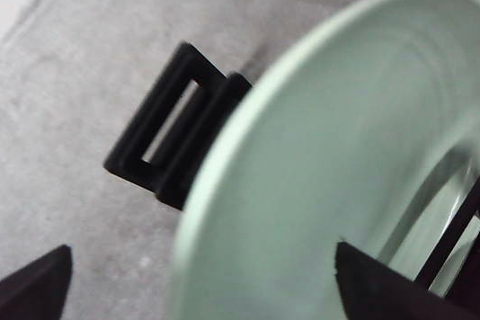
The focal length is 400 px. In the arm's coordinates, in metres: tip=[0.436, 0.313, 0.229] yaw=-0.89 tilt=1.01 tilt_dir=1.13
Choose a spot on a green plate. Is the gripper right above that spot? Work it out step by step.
Green plate: pixel (351, 145)
Where the gripper would land: (205, 257)
Offset right in the picture: about 0.039 m
Offset up in the picture: about 0.050 m
Picture right, in the arm's axes = (cos(yaw), sin(yaw)) = (cos(-0.89), sin(-0.89)) = (0.629, -0.777)
Picture up, in the arm's axes = (-sin(yaw), cos(yaw)) = (0.777, 0.629)
Move = offset right * picture right + offset up * picture up = 0.039 * (0.629, -0.777) + 0.050 * (0.777, 0.629) = (0.063, 0.001) m
Target = tip + move = (0.436, 0.313) + (0.063, 0.001) = (0.499, 0.314) m
Length of the move = sqrt(0.063^2 + 0.001^2) = 0.063 m
Lined up (within 0.02 m)? 0.063 >= 0.02, so no
